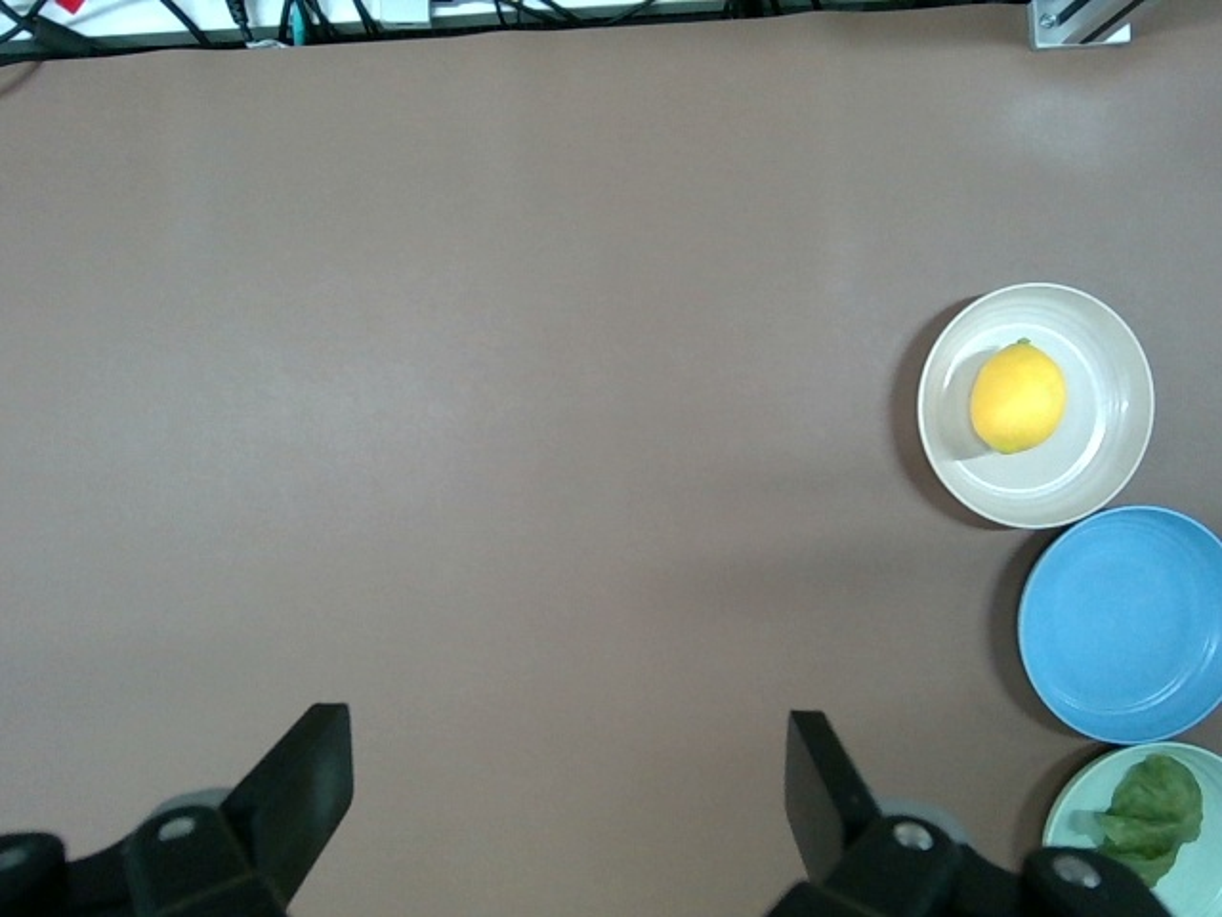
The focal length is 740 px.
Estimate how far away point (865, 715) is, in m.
0.618
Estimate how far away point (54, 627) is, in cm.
57.9
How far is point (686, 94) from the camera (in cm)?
59.2
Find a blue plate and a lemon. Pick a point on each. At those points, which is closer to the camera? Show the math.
Blue plate: at (1121, 600), depth ~ 61.9 cm
Lemon: at (1020, 383), depth ~ 54.8 cm
Compare the depths: 54.8 < 61.9
Closer: lemon
